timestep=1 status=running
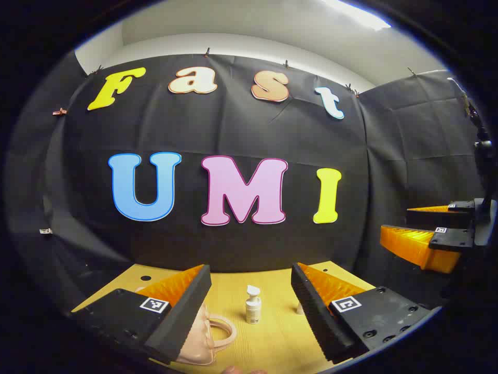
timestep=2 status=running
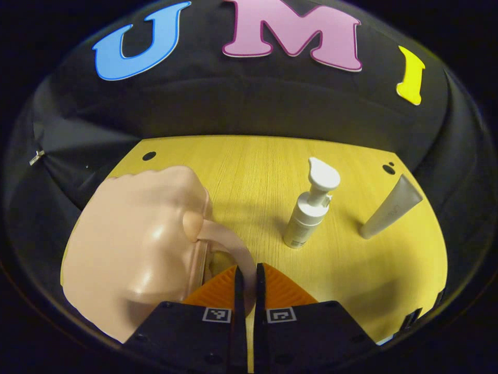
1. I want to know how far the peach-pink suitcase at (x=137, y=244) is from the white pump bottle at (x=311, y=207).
around 7.6 inches
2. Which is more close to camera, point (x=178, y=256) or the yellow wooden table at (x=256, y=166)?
point (x=178, y=256)
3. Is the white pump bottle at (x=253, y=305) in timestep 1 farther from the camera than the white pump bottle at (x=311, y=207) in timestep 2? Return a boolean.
true
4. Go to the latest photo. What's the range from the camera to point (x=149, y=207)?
around 5.3 inches
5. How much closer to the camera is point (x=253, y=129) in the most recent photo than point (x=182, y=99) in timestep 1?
5.7 inches
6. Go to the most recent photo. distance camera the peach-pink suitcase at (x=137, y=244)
around 4.3 inches
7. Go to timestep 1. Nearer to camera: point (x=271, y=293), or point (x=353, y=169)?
point (x=271, y=293)
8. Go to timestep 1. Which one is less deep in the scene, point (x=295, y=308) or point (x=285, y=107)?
point (x=295, y=308)
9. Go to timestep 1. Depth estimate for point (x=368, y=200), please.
around 33.3 inches
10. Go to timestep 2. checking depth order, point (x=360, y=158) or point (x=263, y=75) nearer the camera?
point (x=263, y=75)
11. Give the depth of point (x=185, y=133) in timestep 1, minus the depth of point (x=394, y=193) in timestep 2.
17.9 inches
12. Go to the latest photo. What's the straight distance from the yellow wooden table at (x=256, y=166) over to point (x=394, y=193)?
around 13.6 inches
